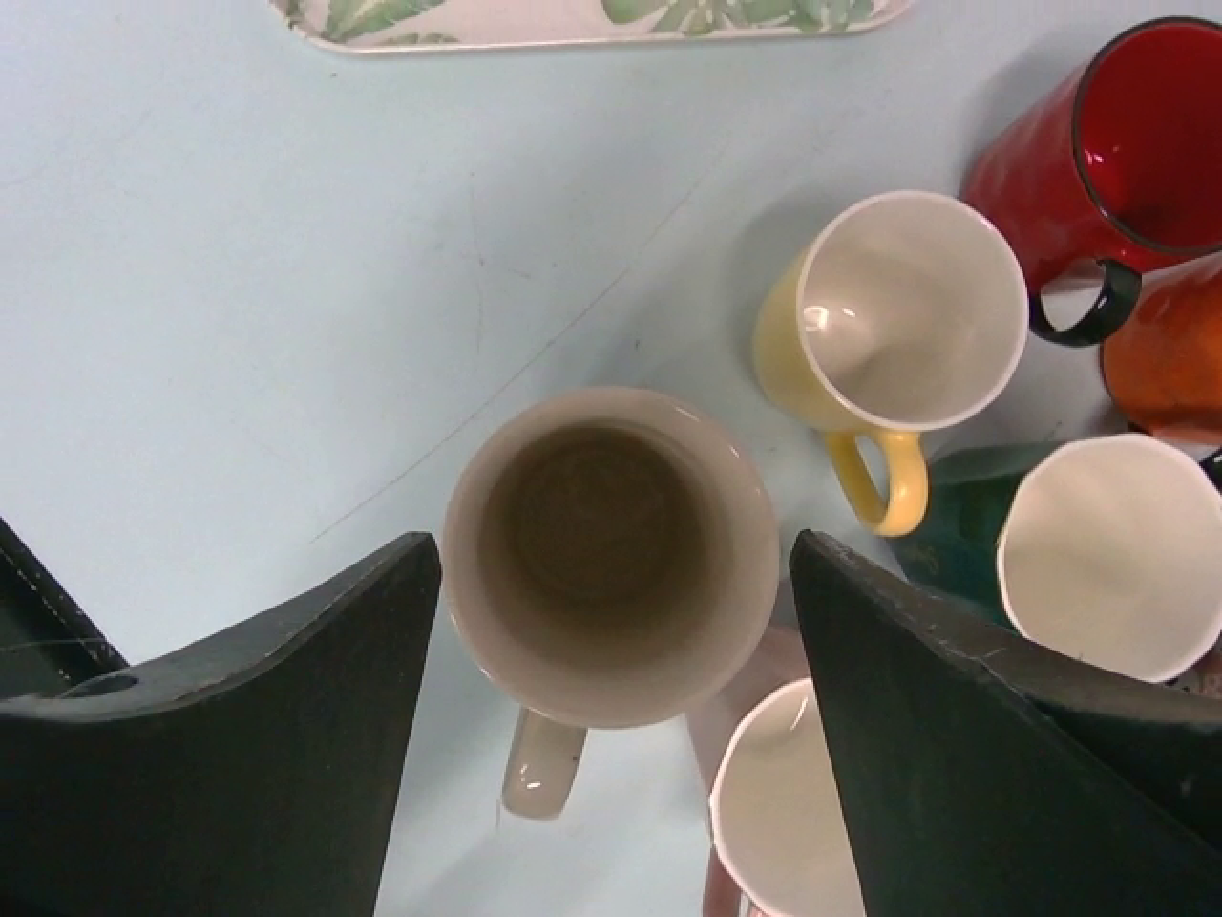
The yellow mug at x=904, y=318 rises 104mm from the tabletop.
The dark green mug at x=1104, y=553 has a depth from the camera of 280mm.
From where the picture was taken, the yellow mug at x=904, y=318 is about 318mm away.
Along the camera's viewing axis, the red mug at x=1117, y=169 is 340mm out.
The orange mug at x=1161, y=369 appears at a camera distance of 318mm.
